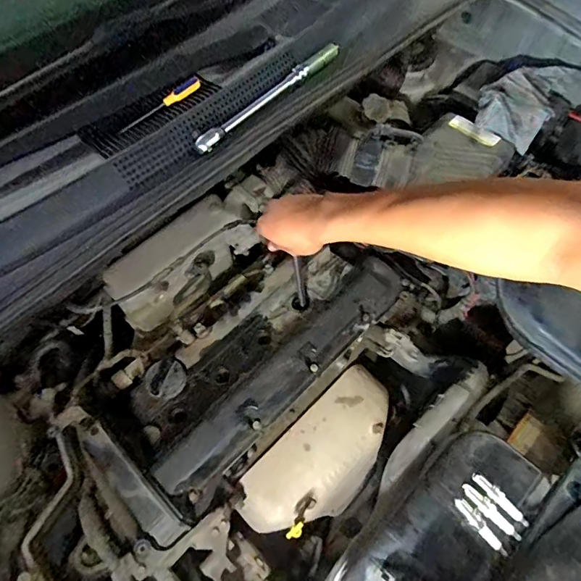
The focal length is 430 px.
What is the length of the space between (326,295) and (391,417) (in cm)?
40.0

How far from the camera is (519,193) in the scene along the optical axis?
1.158ft

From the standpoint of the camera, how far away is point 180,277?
75.6 cm

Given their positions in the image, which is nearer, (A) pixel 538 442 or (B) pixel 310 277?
(A) pixel 538 442

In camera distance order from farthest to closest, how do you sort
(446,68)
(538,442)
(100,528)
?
(446,68)
(100,528)
(538,442)

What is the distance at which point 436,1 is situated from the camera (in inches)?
34.71

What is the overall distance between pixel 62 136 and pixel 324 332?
0.48m

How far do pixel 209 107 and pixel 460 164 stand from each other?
458 mm

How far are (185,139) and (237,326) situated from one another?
0.30 metres

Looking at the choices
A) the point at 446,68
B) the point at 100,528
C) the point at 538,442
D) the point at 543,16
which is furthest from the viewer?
the point at 446,68

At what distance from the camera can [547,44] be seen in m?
0.83

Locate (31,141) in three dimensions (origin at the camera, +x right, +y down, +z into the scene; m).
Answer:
(-0.344, -0.198, 0.570)

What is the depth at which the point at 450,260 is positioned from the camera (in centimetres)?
42.5

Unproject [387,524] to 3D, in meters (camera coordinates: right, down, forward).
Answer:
(0.111, 0.268, 0.491)

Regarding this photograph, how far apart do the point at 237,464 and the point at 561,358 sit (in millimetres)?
492

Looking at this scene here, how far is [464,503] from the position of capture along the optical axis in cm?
47.9

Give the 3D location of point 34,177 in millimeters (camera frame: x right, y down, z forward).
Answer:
(-339, -150, 568)

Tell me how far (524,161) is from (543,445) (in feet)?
1.75

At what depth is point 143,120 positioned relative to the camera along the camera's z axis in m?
0.60

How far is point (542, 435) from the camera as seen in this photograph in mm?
584

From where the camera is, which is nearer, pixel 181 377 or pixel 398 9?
pixel 181 377

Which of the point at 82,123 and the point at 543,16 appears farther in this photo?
the point at 543,16

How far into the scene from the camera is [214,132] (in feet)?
1.96
